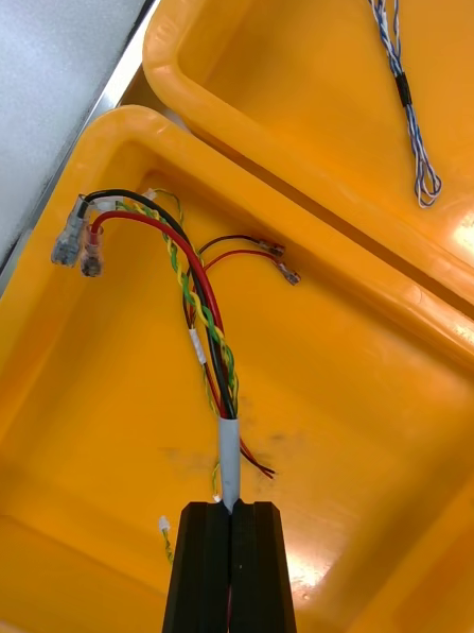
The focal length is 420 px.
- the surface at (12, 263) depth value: 0.245 metres
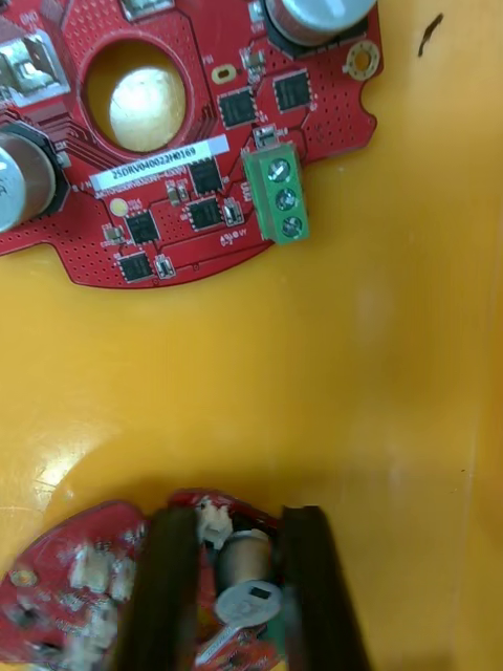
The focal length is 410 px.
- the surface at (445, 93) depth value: 0.082 metres
